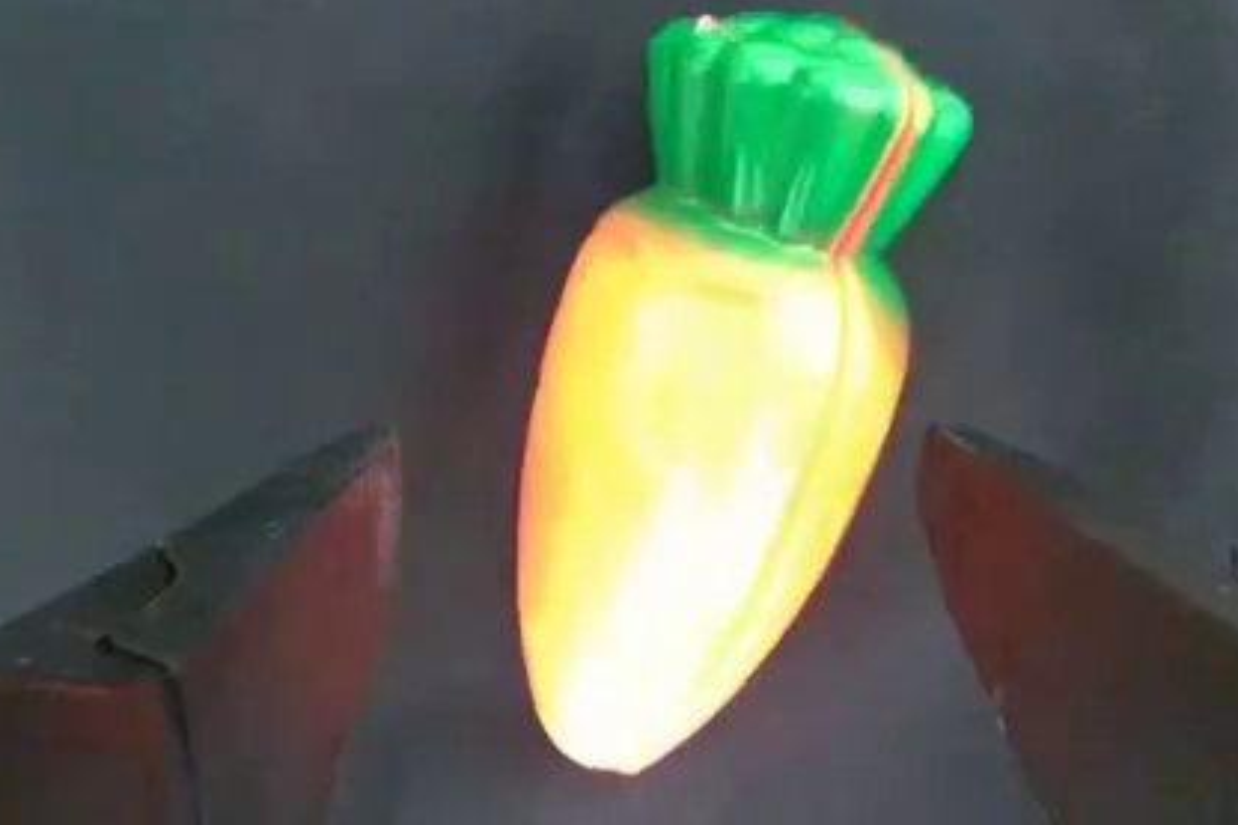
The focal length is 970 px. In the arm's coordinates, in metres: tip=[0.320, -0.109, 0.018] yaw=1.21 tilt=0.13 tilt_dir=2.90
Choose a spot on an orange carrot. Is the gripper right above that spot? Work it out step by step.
Orange carrot: pixel (718, 409)
Going straight down, the gripper lands at: (679, 459)
Error right in the image ≈ 0.003 m
Error up in the image ≈ 0.009 m
Image right, in the arm's axes = (cos(yaw), sin(yaw)) = (cos(1.21), sin(1.21)) = (0.353, 0.936)
Image up, in the arm's axes = (-sin(yaw), cos(yaw)) = (-0.936, 0.353)
Move = error right · image right + error up · image up = 0.003 · (0.353, 0.936) + 0.009 · (-0.936, 0.353) = (-0.007, 0.006) m
Target = tip + move = (0.320, -0.109) + (-0.007, 0.006) = (0.313, -0.103) m
Distance to move = √((-0.007)² + 0.006²) = 0.009 m
Lined up (within 0.02 m)? 0.009 < 0.02, so yes
